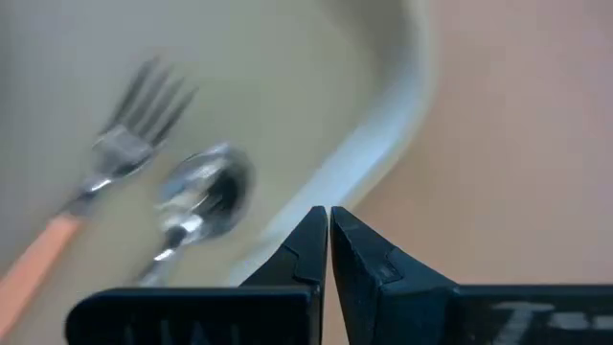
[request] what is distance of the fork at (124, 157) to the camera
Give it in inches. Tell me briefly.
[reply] Depth: 6.5 in.
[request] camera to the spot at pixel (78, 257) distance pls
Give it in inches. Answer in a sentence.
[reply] It's roughly 6.9 in from the lens.
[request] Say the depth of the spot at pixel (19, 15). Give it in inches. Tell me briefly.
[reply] Approximately 5.4 in.
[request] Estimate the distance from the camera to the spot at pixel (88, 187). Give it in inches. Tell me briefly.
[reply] Maybe 6.6 in.
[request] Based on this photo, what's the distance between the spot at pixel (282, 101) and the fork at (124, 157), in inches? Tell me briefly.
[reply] approx 3.5 in
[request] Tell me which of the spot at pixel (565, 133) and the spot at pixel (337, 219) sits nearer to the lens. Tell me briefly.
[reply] The spot at pixel (337, 219), it seems.
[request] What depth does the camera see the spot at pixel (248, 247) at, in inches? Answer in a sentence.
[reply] I'd say 7.1 in.
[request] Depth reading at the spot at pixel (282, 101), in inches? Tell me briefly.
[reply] Looks like 6.3 in.
